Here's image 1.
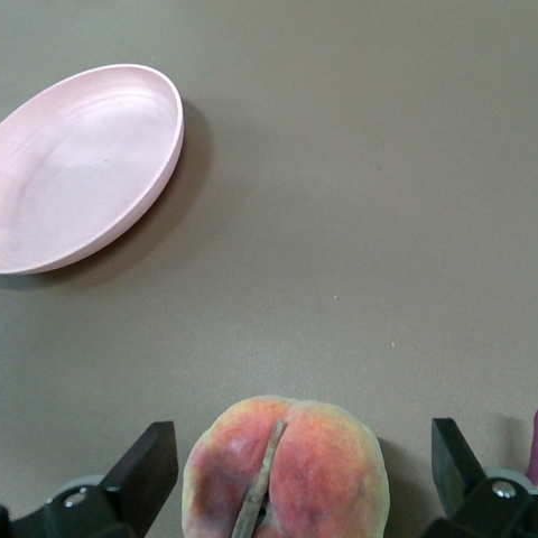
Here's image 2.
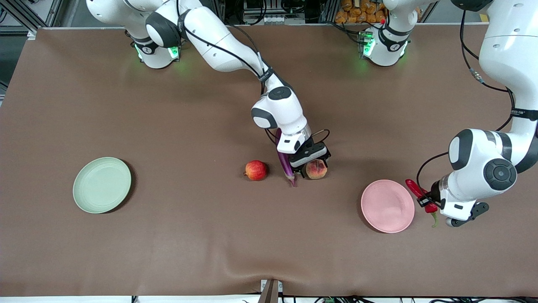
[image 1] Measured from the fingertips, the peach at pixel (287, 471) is 1.7 cm away.
